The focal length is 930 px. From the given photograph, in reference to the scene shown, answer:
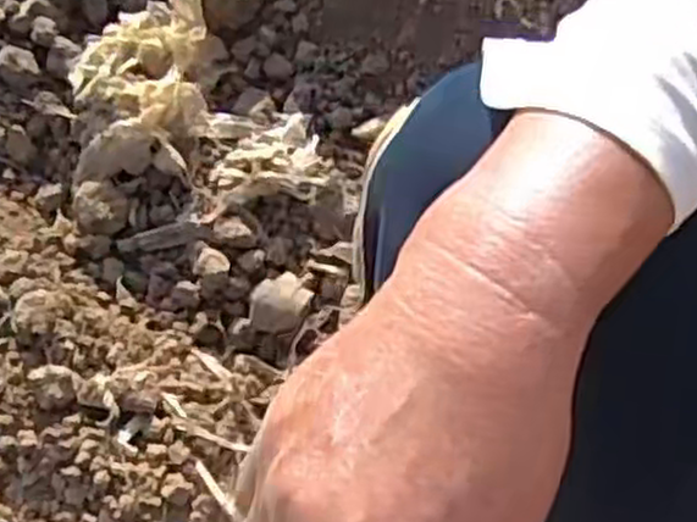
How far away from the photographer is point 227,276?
729mm

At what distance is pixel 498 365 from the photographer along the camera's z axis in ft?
0.761

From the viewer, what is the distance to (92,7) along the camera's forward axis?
839 millimetres

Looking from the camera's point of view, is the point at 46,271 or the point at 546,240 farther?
the point at 46,271

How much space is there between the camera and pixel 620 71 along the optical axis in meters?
0.260

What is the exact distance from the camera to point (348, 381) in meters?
0.248

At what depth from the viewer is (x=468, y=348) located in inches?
9.15

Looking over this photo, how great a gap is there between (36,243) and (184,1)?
0.245 meters

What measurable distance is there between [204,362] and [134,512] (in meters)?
0.125

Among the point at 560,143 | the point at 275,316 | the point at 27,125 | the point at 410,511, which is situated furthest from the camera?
the point at 27,125

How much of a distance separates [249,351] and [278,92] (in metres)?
0.231

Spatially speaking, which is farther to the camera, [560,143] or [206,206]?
[206,206]

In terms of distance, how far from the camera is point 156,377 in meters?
0.683

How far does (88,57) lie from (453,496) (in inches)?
24.92

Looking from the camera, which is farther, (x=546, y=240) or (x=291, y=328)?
(x=291, y=328)

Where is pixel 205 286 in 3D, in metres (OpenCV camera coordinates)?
(-0.113, 0.020, 0.727)

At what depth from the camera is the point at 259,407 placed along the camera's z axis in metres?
0.688

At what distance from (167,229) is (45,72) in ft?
0.612

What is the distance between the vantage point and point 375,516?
0.226 m

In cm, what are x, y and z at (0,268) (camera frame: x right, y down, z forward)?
(-26.8, 0.6, 69.8)

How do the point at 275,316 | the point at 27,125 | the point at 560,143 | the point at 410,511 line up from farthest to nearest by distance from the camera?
1. the point at 27,125
2. the point at 275,316
3. the point at 560,143
4. the point at 410,511

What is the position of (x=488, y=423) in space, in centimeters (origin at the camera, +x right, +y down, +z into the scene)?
(3.4, 4.0, 23.2)
